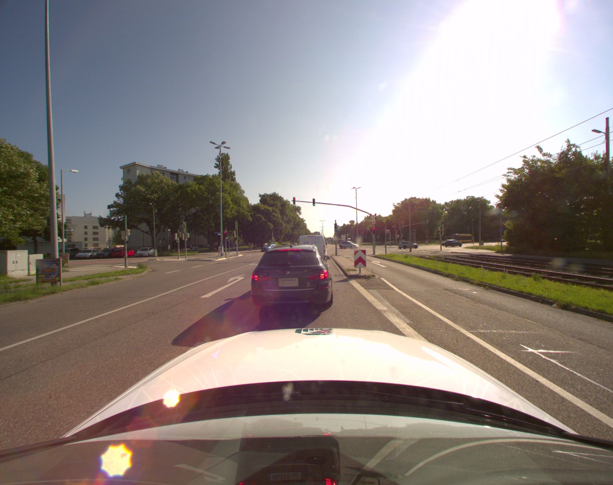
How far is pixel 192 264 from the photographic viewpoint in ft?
63.4

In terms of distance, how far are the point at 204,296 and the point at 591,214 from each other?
108 ft

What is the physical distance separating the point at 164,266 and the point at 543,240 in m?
38.1

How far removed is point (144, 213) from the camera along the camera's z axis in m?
49.7

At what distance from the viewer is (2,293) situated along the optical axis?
26.3 ft

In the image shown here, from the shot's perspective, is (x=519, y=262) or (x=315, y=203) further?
(x=315, y=203)

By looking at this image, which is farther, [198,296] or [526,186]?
[526,186]

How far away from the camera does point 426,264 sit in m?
13.7

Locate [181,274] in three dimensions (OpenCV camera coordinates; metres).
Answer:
(-7.20, 1.83, 12.80)

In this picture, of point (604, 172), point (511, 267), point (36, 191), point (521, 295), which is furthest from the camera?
point (36, 191)

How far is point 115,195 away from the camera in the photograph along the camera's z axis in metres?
47.4

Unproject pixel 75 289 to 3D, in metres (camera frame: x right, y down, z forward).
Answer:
(-8.96, 1.82, 8.74)

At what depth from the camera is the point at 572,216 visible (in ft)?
67.9

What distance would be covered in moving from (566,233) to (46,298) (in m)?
35.5

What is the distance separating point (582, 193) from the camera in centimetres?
1899

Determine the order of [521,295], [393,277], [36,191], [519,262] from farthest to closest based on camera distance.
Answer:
[36,191] → [519,262] → [393,277] → [521,295]

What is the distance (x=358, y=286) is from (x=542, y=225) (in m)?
30.3

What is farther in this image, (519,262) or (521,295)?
(519,262)

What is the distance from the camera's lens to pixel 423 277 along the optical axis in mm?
9604

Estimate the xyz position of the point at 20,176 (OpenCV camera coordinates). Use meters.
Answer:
(-23.84, -5.21, 18.84)

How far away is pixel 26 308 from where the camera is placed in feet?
20.9

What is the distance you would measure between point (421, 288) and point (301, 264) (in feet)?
15.6

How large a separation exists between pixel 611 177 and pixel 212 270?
3132 centimetres
